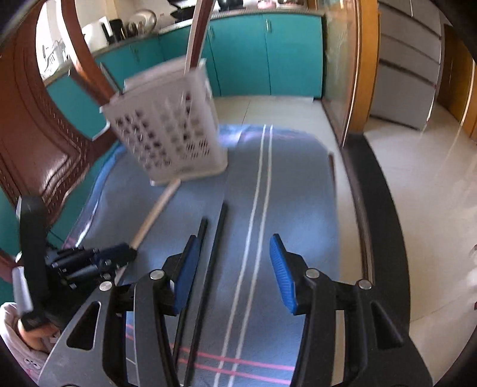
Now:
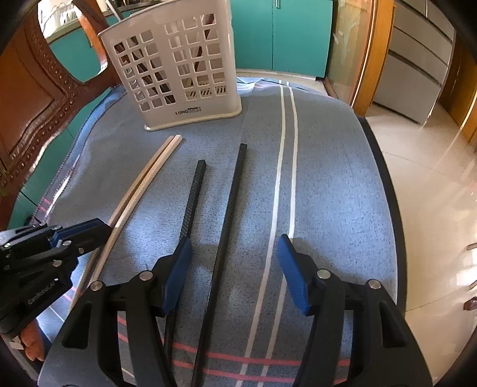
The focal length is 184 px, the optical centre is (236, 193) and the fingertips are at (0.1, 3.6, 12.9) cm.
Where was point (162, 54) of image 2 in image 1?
[155, 127]
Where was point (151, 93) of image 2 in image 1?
[151, 157]
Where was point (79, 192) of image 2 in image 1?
[100, 234]
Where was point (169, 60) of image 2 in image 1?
[162, 132]
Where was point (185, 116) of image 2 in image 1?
[181, 173]
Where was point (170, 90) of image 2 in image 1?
[167, 154]
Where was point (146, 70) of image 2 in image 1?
[145, 139]
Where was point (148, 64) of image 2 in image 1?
[145, 135]
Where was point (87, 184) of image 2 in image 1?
[107, 227]
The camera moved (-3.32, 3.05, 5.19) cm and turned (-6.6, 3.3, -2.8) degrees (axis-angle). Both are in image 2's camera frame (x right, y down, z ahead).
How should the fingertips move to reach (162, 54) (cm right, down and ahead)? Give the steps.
Same point in image 1: (155, 127)
Lens distortion: too large to triangulate
Depth: about 13.4 cm
Right of the camera: about -7.4 cm
Down from the camera: about -14.0 cm
From the fingertips = (right, down, depth) - fingertips = (-7.4, -14.0, 13.4) - (0.1, 3.6, 12.9) = (-7.5, -17.6, 0.5) cm
If I closed now, would that point be between the fingertips? no
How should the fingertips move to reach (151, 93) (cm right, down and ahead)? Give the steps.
Same point in image 1: (151, 157)
Lens distortion: too large to triangulate
Depth: about 17.4 cm
Right of the camera: about -9.9 cm
Down from the camera: about -11.6 cm
From the fingertips = (right, down, depth) - fingertips = (-9.9, -11.6, 17.4) - (0.1, 3.6, 12.9) = (-10.0, -15.2, 4.5) cm
If I closed now, would that point be between the fingertips? no
